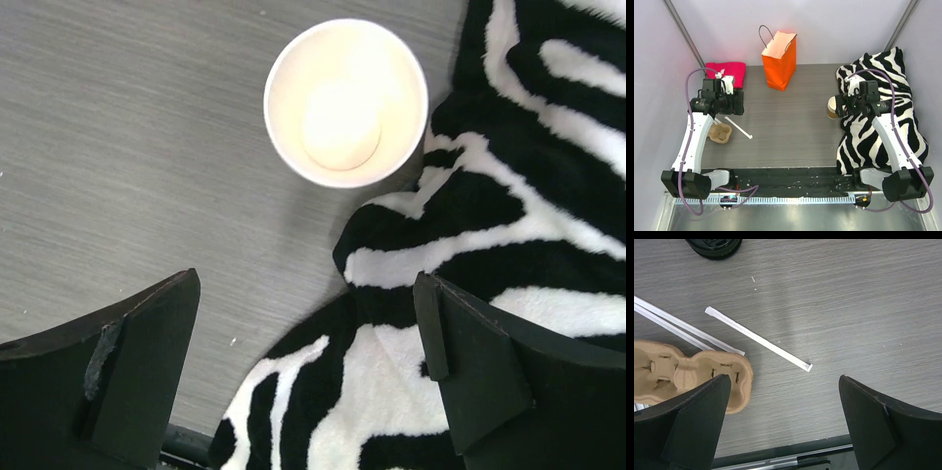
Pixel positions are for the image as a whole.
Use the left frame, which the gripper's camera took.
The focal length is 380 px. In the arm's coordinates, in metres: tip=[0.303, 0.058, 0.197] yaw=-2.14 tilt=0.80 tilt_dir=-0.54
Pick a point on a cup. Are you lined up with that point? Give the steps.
Cup: at (347, 103)
Spot straight below the gripper: (317, 240)
Gap right in the image ≈ 0.023 m
Gap up in the image ≈ 0.107 m
Image right, in the arm's axes = (cos(yaw), sin(yaw)) = (cos(-2.14), sin(-2.14)) = (-0.539, -0.842)
Image up, in the arm's axes = (-sin(yaw), cos(yaw)) = (0.842, -0.539)
Move = gap right × image right + gap up × image up = 0.023 × (-0.539, -0.842) + 0.107 × (0.842, -0.539) = (0.078, -0.077) m
Target = tip + move = (0.303, 0.058) + (0.078, -0.077) = (0.381, -0.019) m
Distance to move = √(0.078² + (-0.077)²) = 0.110 m
Lined up (within 0.02 m)? 0.110 ≥ 0.02, so no
